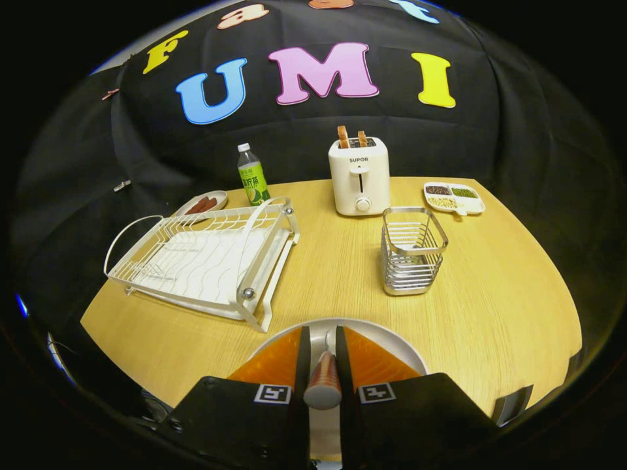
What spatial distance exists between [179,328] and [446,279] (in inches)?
17.15

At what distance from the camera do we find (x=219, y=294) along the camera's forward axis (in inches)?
12.45

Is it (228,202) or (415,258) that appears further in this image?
(228,202)

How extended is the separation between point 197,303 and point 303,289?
0.159 m

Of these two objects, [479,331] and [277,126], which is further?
[277,126]

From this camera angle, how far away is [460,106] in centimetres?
50.3

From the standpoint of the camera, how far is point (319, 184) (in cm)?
66.1

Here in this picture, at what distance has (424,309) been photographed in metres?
0.238

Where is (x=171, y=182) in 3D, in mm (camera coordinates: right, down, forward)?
(-669, -289, 815)

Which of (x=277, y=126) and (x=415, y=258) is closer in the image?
(x=415, y=258)

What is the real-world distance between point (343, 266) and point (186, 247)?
38.3cm

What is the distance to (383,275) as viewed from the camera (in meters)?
0.280

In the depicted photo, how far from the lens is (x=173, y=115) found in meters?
0.589

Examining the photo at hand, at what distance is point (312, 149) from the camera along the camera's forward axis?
26.92 inches

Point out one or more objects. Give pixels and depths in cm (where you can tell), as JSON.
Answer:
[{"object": "dish rack", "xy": [202, 261], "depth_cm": 40.1}, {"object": "toaster", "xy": [358, 175], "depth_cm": 38.6}, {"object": "spoon", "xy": [322, 385]}, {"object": "worktop", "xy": [489, 307], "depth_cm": 20.5}, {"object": "plate", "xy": [385, 335], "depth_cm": 21.1}, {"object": "bottle", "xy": [252, 176], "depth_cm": 49.0}]

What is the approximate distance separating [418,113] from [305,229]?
608mm

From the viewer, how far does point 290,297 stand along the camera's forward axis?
0.303m

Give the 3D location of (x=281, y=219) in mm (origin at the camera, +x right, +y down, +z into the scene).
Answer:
(-54, -30, 363)
